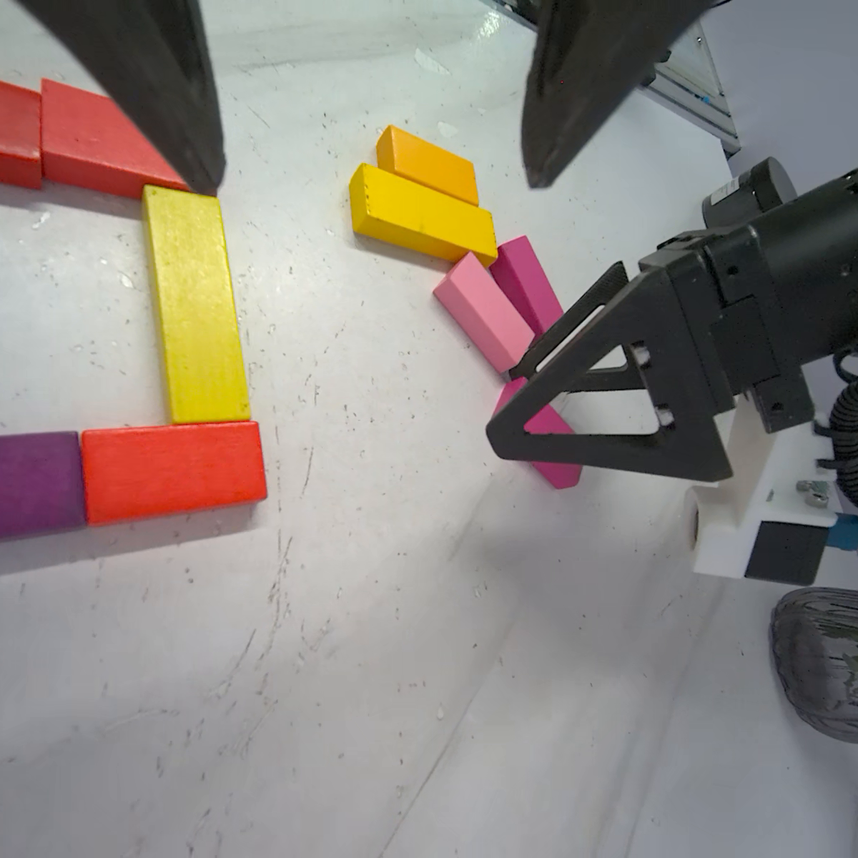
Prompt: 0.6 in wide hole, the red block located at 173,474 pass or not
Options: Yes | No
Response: No

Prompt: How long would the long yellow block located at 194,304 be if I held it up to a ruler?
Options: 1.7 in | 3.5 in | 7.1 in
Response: 3.5 in

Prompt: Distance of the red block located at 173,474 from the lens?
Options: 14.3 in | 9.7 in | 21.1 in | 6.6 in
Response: 6.6 in

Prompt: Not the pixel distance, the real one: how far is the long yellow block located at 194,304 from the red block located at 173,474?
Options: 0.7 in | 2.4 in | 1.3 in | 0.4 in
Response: 2.4 in

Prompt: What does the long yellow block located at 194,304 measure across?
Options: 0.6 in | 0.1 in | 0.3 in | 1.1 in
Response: 1.1 in

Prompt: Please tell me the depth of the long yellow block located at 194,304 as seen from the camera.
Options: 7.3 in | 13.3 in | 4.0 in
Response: 7.3 in

